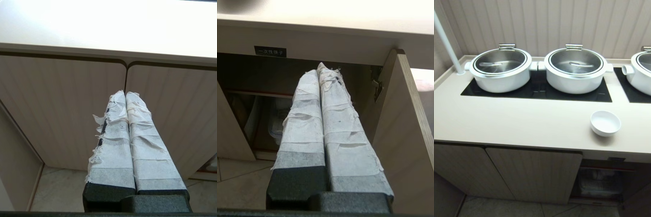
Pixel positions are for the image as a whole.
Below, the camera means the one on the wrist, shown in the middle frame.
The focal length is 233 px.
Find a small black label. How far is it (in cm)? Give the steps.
Pixel: (270, 51)
Opposite edges: (254, 50), (286, 53)
Size in the image = √((286 - 254)² + (53 - 50)²) = 32 px
Physical size ≈ 6.9 cm
Depth = focal length × physical size / size in the image = 233 × 6.9 / 32 = 50.2 cm
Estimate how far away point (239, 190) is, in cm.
111.9
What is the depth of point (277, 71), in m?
0.904
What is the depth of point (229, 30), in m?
0.458
